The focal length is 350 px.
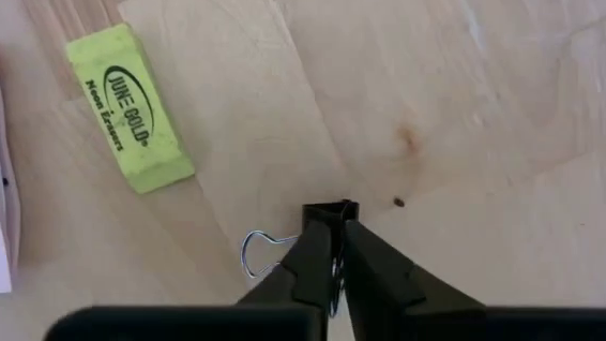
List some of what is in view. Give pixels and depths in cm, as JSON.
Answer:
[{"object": "tiny black binder clip", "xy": [329, 210], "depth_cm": 11.4}]

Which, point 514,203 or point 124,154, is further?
point 514,203

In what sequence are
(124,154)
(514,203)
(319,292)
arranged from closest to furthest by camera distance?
(319,292), (124,154), (514,203)

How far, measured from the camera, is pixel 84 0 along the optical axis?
0.10 m

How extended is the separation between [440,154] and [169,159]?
0.09 m

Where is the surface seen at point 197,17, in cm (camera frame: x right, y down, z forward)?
(-3.3, -4.7, 10.7)

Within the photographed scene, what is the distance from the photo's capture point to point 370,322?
0.233ft

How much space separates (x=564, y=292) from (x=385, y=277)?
0.12m

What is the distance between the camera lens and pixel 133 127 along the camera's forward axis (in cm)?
10.5

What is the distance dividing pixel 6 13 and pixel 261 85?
7.7 centimetres

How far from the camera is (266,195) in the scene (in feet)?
0.39

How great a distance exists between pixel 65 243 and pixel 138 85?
5.9 centimetres

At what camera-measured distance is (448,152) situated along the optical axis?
0.12 metres

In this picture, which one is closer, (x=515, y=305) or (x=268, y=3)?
(x=268, y=3)

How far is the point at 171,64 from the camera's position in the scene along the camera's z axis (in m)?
0.11

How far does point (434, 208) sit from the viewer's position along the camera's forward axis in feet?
0.42

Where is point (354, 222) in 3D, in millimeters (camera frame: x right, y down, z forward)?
(15, 15, 103)

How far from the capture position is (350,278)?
85mm
